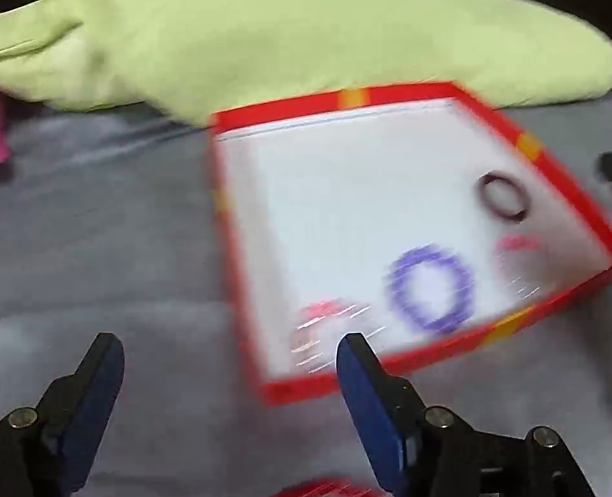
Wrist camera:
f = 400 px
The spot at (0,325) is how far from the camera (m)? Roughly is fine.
0.21
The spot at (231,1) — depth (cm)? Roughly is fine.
31
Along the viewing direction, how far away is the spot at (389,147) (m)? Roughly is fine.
0.34
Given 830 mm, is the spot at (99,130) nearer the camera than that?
yes
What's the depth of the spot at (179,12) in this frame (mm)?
304
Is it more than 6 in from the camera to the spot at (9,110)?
yes
